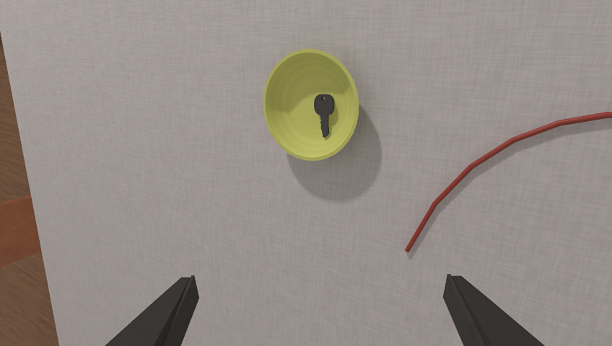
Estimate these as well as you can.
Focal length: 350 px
fingertip closer (the spot at pixel <212, 163> or the spot at pixel <400, 285>):
The spot at pixel <400, 285>
fingertip-to-bowl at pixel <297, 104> lateral offset:
Left by 18 mm
the bowl approach-axis distance ahead of gripper:
234 mm
hand lateral shift for the key:
Right by 7 mm
tool tip to the spot at pixel <444, 270>:
218 mm
